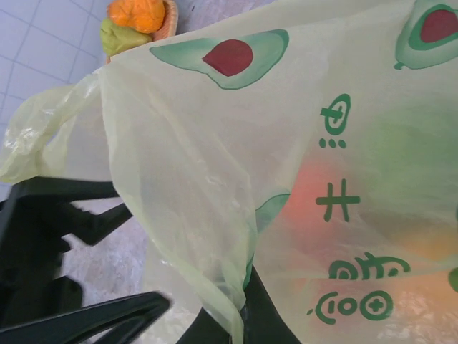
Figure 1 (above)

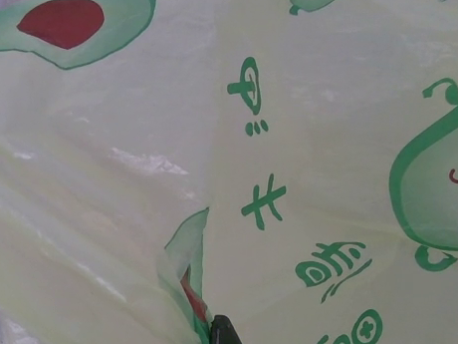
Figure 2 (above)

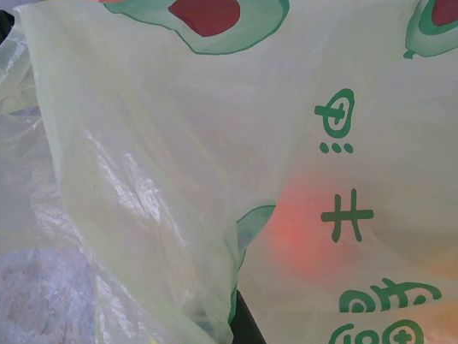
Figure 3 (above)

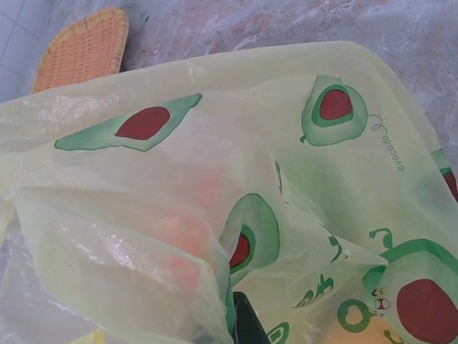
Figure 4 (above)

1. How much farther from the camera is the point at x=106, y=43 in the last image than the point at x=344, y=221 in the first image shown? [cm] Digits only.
26.1
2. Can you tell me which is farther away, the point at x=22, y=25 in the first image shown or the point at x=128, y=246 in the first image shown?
point at x=22, y=25 in the first image shown
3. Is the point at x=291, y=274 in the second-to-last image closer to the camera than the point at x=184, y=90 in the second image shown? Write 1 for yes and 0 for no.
1
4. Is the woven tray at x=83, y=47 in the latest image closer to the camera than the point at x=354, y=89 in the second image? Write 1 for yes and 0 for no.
0
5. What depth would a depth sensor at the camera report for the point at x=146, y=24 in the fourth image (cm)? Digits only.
46.2
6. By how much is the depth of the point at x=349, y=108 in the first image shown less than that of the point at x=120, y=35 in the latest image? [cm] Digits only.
20.5
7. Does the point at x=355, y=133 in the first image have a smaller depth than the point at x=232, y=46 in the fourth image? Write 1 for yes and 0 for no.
1
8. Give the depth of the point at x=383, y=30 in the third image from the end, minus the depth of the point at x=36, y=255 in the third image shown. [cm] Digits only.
-15.1
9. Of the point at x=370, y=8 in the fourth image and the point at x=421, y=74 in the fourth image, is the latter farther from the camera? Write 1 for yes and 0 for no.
0
